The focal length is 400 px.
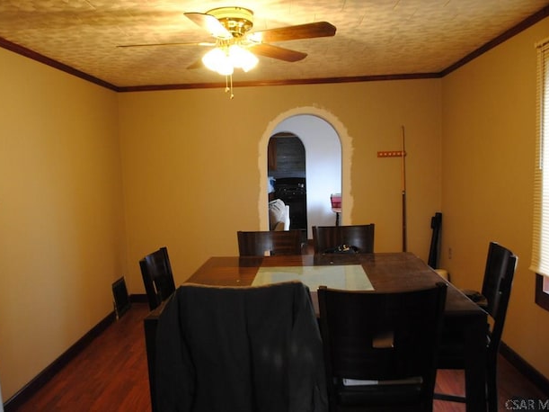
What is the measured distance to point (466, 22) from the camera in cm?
250

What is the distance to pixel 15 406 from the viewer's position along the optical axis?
2.52m

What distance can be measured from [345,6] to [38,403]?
3034 millimetres

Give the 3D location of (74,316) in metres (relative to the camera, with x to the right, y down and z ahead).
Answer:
(-1.62, 0.89, 3.25)

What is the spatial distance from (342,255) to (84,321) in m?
2.27

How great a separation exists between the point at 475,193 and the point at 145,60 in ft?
9.43

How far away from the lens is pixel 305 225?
779cm

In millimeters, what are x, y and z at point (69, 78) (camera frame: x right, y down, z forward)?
(-1668, -1035, 3283)

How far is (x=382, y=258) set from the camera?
256 centimetres

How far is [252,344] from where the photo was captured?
136 centimetres

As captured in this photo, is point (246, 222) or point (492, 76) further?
point (246, 222)

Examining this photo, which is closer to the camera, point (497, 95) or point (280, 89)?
point (497, 95)

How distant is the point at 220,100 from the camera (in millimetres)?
4140

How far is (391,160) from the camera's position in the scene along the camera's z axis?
408cm

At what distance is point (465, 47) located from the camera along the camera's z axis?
121 inches

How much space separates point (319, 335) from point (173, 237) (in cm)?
317

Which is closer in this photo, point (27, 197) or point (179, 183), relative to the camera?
point (27, 197)

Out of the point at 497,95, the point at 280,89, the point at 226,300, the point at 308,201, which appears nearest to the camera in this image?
the point at 226,300

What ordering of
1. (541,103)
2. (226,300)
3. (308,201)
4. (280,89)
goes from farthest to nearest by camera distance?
(308,201) > (280,89) > (541,103) > (226,300)

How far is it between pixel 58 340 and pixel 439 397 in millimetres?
2651

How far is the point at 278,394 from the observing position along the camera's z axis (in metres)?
1.39

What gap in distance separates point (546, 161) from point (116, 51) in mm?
2918

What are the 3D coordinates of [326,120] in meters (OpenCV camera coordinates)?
(0.53, -0.88, 4.11)
